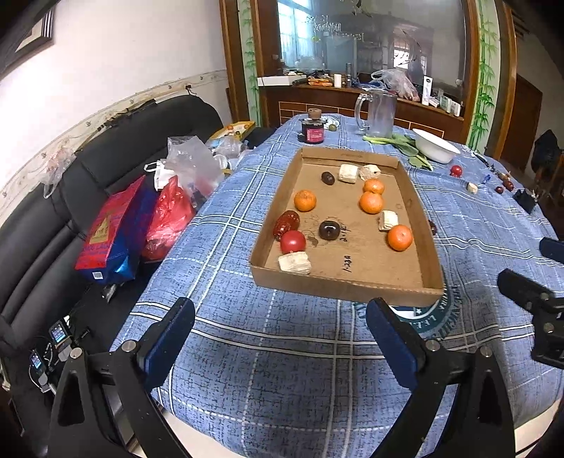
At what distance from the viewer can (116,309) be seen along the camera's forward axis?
545 mm

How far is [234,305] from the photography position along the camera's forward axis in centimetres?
21.2

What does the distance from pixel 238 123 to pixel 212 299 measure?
4.518ft

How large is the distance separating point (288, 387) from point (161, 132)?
1193 millimetres

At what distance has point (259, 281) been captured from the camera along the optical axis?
0.223 meters

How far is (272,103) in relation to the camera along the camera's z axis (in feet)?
3.889

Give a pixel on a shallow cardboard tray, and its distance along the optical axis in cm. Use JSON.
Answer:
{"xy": [345, 289], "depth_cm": 19.4}

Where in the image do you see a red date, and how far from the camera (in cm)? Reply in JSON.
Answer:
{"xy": [286, 224], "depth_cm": 26.5}

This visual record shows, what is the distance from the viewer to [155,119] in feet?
2.869

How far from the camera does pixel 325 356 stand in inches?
6.72

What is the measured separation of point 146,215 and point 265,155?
17.79 inches

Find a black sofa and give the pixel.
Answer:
[42,226]

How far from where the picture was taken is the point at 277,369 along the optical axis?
160 millimetres

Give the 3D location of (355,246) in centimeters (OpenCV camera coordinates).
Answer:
(9.3, 1.2, 26.0)

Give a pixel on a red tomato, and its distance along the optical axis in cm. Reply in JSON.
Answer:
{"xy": [293, 241], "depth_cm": 24.3}

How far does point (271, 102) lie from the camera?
3.877 feet

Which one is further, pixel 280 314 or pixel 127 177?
pixel 127 177

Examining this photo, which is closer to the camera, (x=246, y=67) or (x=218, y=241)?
(x=218, y=241)

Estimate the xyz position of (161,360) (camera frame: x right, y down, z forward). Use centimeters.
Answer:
(-4.7, 4.8, 6.5)

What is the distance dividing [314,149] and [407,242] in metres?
0.260
